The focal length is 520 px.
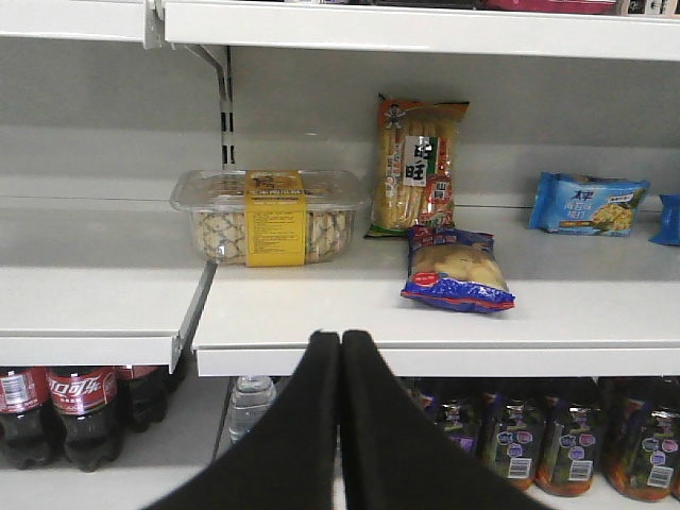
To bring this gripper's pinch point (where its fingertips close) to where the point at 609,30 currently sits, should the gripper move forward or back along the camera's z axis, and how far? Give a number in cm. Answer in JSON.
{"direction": "forward", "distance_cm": 28.6}

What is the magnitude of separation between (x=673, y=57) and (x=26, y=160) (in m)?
0.835

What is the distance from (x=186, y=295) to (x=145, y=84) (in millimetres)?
353

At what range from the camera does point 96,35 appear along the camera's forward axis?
0.393 meters

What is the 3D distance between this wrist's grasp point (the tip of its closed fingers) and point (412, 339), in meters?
0.412

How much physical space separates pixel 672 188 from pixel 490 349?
568 millimetres

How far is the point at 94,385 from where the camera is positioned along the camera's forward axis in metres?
0.683

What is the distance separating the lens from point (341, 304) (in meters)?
0.584

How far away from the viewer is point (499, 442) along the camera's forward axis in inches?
27.17

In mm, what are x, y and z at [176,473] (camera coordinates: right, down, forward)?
(-227, 325, 729)

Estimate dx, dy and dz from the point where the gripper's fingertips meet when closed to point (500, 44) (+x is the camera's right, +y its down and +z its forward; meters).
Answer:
(0.122, -0.179, 0.281)

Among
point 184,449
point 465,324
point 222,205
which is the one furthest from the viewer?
point 184,449

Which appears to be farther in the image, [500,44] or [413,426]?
[500,44]

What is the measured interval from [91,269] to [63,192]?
9.70 inches

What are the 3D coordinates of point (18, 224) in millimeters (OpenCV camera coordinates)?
(-467, -21, 762)

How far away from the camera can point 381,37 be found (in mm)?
393

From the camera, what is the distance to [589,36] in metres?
0.407

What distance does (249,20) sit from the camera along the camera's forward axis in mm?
386

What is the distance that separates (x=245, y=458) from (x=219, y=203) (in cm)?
57.0

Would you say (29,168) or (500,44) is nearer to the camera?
(500,44)

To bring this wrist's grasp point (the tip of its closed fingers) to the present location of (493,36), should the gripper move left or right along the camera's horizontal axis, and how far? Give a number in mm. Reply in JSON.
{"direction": "right", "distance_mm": 116}

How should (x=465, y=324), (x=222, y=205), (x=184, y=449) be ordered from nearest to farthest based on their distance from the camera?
(x=465, y=324), (x=222, y=205), (x=184, y=449)

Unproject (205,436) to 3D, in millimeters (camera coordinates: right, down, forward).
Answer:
(-206, 300, 797)

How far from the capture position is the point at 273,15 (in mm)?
387

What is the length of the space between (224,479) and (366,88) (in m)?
0.760

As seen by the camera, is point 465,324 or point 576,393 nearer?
point 465,324

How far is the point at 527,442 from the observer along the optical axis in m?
0.685
